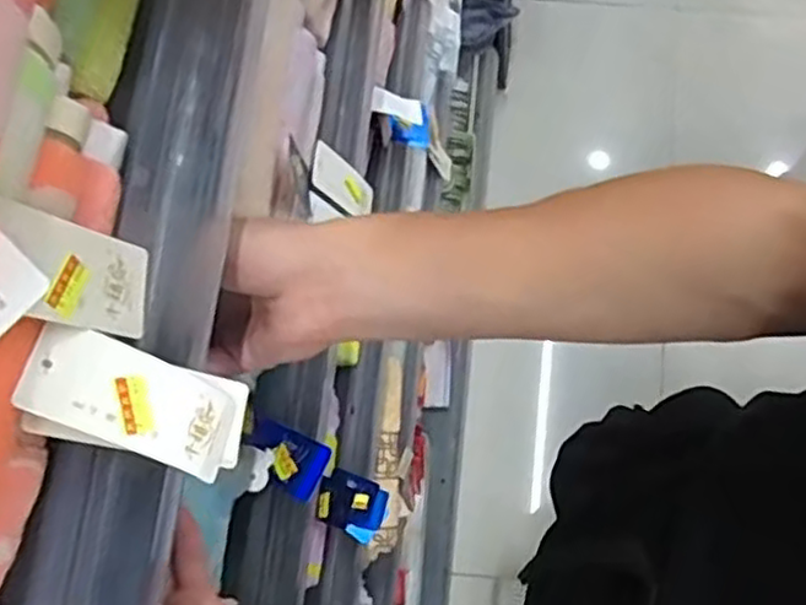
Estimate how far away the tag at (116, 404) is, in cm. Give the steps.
Endpoints: (23, 371), (241, 433)
True span ≈ 8.3 cm
Apparent span = √((241 − 23)² + (433 − 371)²) = 227 px
Focal length ≈ 810 px
Distance from the camera = focal length × true span / apparent span = 810 × 8.3 / 227 = 29.6 cm
